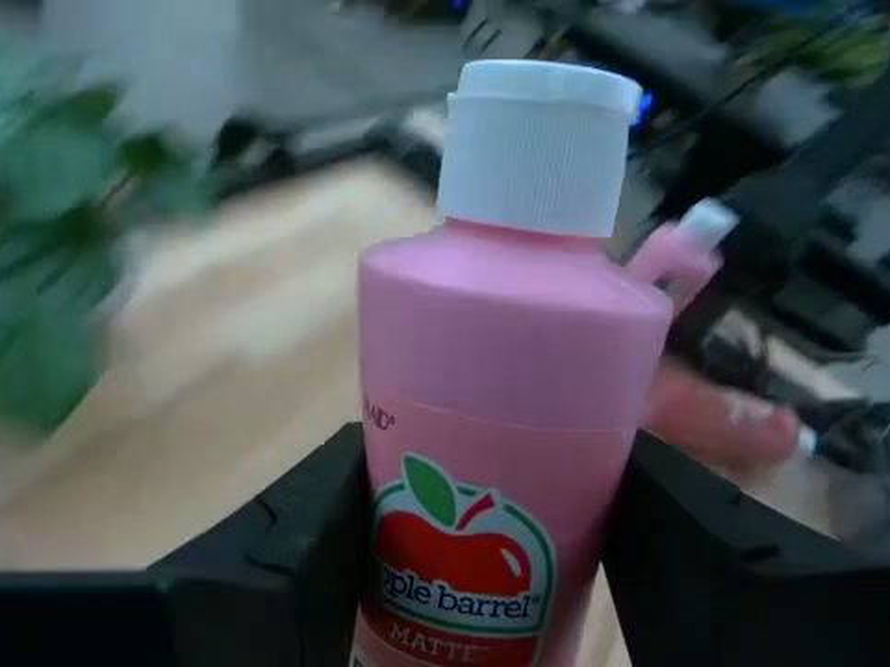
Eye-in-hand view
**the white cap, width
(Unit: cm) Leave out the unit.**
2.5

